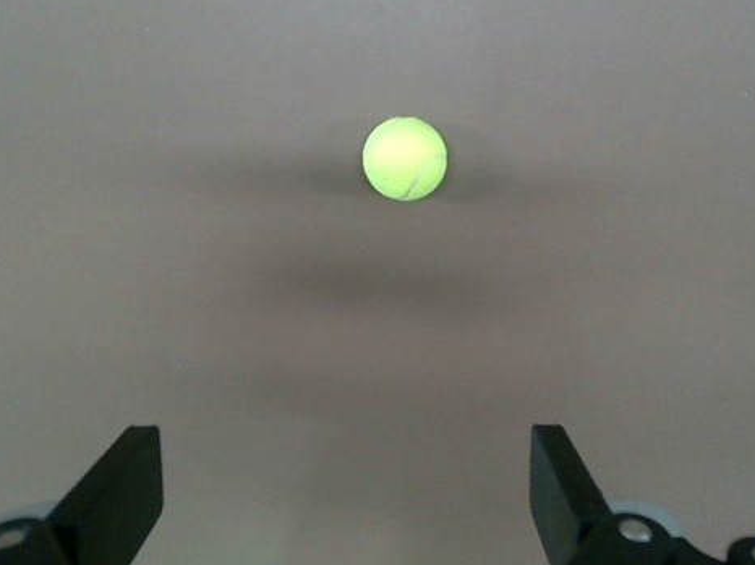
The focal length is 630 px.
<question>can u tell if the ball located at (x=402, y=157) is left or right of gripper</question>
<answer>Easy: right.</answer>
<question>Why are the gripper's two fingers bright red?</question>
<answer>They aren't red; the gripper's fingers are black.</answer>
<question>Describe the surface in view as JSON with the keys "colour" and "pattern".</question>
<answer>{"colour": "grey", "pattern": "plain"}</answer>
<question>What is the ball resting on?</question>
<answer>A plain grey surface</answer>
